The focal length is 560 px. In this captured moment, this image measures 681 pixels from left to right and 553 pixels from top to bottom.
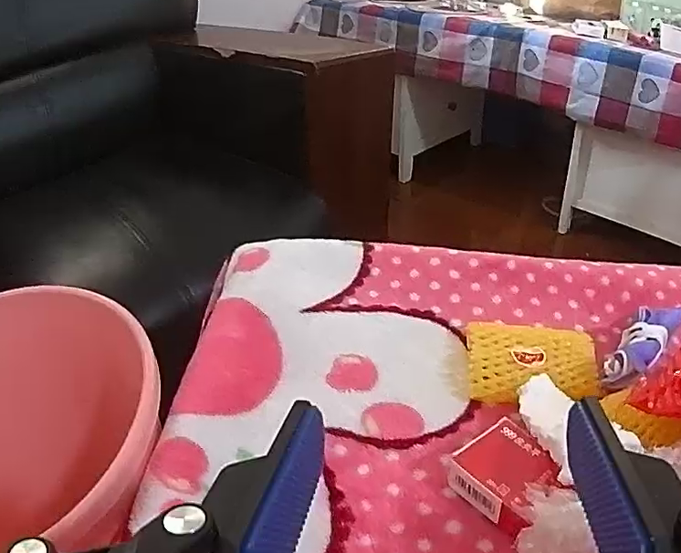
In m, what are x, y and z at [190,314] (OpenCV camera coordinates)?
(-0.196, 0.048, 0.713)

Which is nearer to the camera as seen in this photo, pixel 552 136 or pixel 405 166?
pixel 405 166

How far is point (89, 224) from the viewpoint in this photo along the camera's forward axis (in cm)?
80.9

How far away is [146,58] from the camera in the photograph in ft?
3.416

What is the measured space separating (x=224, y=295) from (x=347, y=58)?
532 millimetres

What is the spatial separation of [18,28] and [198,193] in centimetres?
51.6

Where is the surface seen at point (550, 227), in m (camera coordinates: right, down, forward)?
(0.568, -0.134, 1.449)

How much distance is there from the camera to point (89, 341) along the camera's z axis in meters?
0.359

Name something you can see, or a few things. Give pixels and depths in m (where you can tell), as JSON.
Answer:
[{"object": "black leather armchair", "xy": [88, 126], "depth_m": 0.972}, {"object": "red carton", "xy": [498, 472], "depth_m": 0.240}, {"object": "checked-cloth table", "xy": [543, 61], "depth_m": 1.200}, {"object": "yellow net sleeve", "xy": [526, 358]}]

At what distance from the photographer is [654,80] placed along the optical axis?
103.3 cm

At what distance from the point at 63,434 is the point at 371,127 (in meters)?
0.671

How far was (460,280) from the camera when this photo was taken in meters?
0.391

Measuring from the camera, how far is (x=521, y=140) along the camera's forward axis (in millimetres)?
1938

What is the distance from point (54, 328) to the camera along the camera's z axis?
1.183 ft

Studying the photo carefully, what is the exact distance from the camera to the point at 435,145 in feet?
6.351

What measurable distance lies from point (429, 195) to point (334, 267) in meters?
1.275

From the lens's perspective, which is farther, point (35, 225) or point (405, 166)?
point (405, 166)

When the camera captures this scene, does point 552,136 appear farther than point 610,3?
Yes
